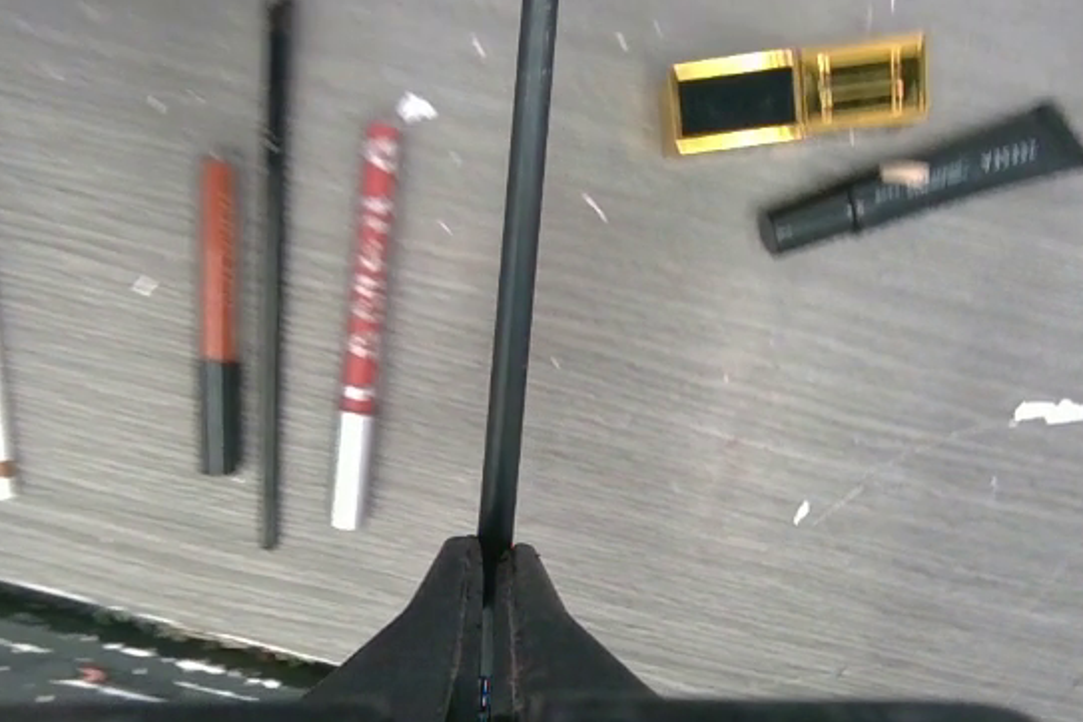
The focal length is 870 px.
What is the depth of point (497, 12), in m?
0.27
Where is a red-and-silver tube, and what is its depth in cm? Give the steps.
Location: (363, 336)
Edges: (346, 529), (384, 120)
Span in the image = √((384 − 346)² + (529 − 120)²) = 411 px
Real span ≈ 13.3 cm
Depth = focal length × real span ÷ span in the image = 870 × 13.3 ÷ 411 = 28.2 cm
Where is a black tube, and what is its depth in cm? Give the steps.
Location: (1028, 146)
Edges: (761, 223), (1071, 133)
Span in the image = √((1071 − 761)² + (223 − 133)²) = 323 px
Real span ≈ 9.6 cm
Depth = focal length × real span ÷ span in the image = 870 × 9.6 ÷ 323 = 25.9 cm
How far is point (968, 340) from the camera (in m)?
0.28
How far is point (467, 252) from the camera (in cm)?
28.2
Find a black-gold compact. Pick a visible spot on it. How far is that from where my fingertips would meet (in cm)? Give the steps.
Where the fingertips would meet: at (486, 562), depth ≈ 14.9 cm
Black-gold compact: at (776, 96), depth ≈ 25.0 cm
Ahead = object depth − fingertip depth = 25.0 − 14.9 = 10.1 cm
Right of the fingertips ≈ 8.3 cm
Down from the fingertips ≈ -12.3 cm
Straight-line distance = √(ahead² + right² + down²) = √(10.1² + 8.3² + (-12.3)²) = 17.9 cm
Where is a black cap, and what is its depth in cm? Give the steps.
Location: (804, 222)
Edges: (760, 235), (853, 207)
Span in the image = √((853 − 760)² + (235 − 207)²) = 97 px
Real span ≈ 2.8 cm
Depth = focal length × real span ÷ span in the image = 870 × 2.8 ÷ 97 = 25.1 cm
